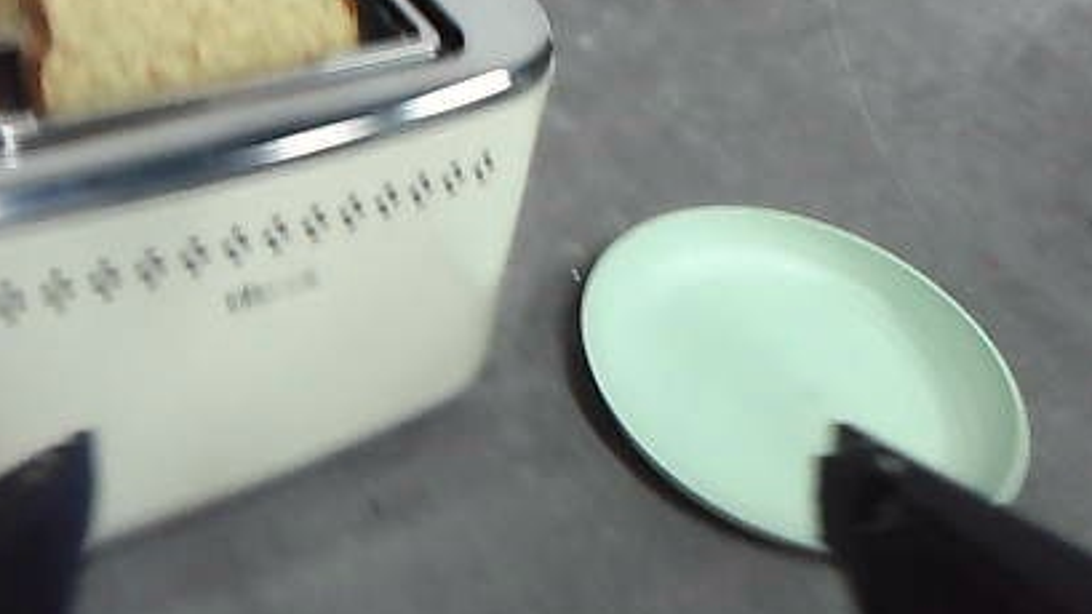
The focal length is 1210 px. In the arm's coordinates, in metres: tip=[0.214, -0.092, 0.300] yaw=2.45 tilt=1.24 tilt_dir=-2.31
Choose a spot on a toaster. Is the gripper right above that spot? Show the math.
Toaster: pixel (177, 276)
Going straight down, the gripper lands: below the picture
Offset right in the picture ~ -0.068 m
Offset up in the picture ~ 0.185 m
Picture right, in the arm's axes = (cos(yaw), sin(yaw)) = (cos(2.45), sin(2.45)) = (-0.770, 0.638)
Picture up, in the arm's axes = (-sin(yaw), cos(yaw)) = (-0.638, -0.770)
Move = offset right * picture right + offset up * picture up = -0.068 * (-0.770, 0.638) + 0.185 * (-0.638, -0.770) = (-0.066, -0.186) m
Target = tip + move = (0.214, -0.092) + (-0.066, -0.186) = (0.148, -0.278) m
Distance to move = sqrt((-0.066)**2 + (-0.186)**2) = 0.197 m
Lined up (within 0.02 m)? 0.197 >= 0.02, so no
